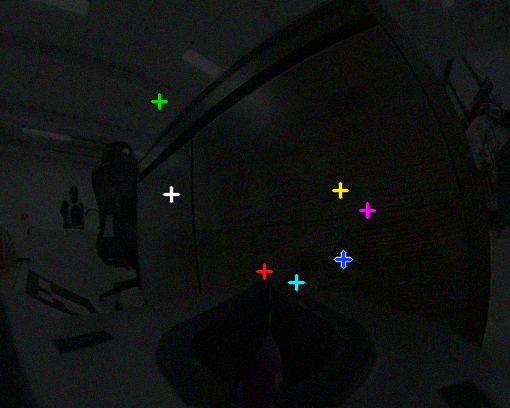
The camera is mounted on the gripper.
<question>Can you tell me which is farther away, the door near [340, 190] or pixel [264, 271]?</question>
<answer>Pixel [264, 271]</answer>
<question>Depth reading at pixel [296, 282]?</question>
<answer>~186 mm</answer>
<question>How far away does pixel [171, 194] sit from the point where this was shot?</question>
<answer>~395 mm</answer>
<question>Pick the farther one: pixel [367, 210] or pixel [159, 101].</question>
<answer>Pixel [159, 101]</answer>
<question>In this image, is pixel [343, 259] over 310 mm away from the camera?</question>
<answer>No</answer>
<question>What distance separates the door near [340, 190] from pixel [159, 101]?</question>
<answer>~3754 mm</answer>
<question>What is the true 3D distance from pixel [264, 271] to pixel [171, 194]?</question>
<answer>~292 mm</answer>
